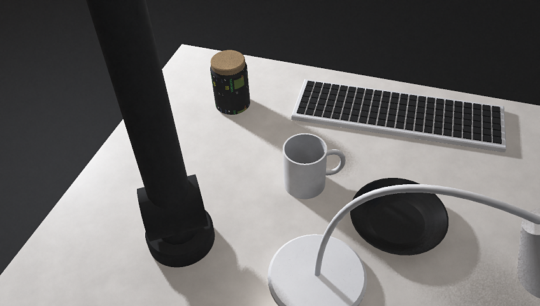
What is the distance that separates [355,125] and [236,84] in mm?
260

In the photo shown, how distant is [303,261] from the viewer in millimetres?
856

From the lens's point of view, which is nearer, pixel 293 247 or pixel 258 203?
pixel 293 247

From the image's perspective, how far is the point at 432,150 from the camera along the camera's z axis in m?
1.042

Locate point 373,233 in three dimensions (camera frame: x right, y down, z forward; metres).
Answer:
(0.179, 0.140, 0.901)

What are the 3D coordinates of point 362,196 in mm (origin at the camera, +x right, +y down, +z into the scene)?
(119, 56, 666)

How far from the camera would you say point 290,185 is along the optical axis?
37.73 inches

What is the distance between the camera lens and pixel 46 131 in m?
2.287

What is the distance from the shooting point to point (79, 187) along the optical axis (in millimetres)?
1012

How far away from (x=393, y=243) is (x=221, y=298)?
304mm

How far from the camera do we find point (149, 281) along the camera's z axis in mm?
862

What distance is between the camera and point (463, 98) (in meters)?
1.148

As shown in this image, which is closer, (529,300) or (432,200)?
(529,300)

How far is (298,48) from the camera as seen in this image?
2.648m

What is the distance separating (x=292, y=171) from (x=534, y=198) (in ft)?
1.462

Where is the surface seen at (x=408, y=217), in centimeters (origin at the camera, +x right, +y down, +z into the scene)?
(24.6, 11.5, 92.5)

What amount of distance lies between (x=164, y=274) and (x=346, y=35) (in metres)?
2.093

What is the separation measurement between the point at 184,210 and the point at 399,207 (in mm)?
391

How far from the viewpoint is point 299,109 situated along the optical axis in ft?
3.668

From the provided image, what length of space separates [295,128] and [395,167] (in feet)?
0.741
